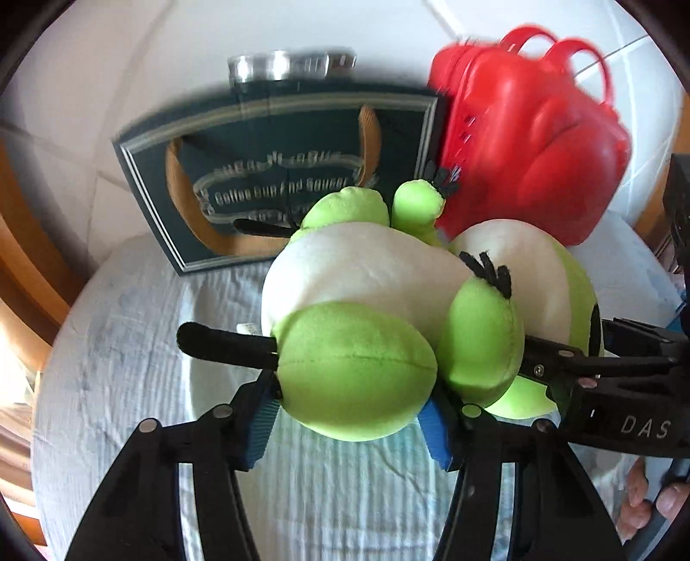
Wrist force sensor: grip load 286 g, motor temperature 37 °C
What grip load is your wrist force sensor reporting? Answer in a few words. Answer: 286 g
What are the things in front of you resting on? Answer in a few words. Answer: A pale, ribbed cloth
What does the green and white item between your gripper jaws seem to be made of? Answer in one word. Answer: Fabric
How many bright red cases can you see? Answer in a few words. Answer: Just one
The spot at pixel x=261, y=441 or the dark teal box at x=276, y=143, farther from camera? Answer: dark teal box at x=276, y=143
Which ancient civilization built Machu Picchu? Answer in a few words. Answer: The Inca
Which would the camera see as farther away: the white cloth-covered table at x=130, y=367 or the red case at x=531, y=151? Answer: white cloth-covered table
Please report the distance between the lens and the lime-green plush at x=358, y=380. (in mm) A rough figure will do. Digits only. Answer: 82
